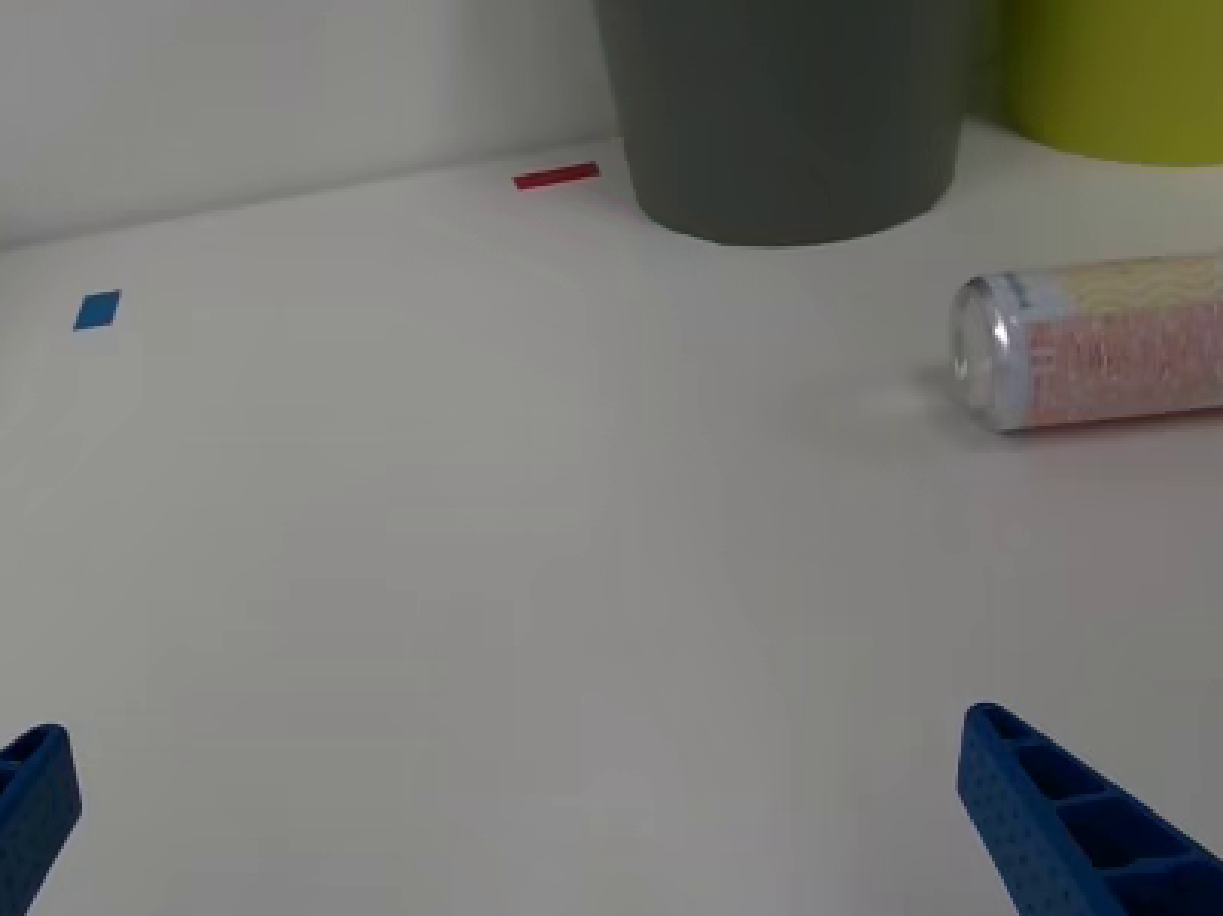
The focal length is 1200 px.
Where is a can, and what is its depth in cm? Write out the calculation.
Location: (1121, 345)
Opposite edges: (1101, 261), (1117, 422)
Apparent span = sqrt((1117 - 1101)^2 + (422 - 261)^2) = 162 px
Physical span ≈ 5.3 cm
Distance from the camera = focal length * physical span / apparent span = 1200 * 5.3 / 162 = 39.3 cm
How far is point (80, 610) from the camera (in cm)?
39.8
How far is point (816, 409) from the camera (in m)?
0.435
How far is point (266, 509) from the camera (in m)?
0.430
